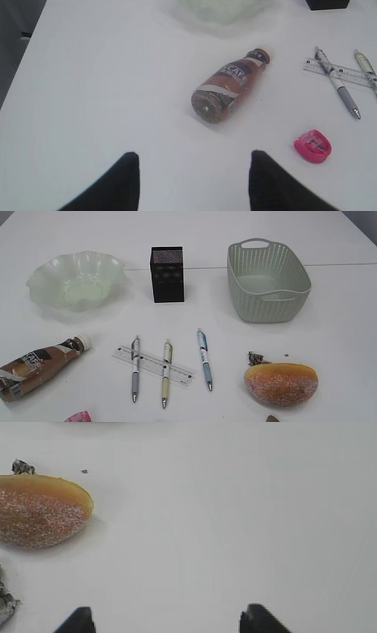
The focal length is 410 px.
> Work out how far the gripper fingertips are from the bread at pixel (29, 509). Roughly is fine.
Approximately 26 cm
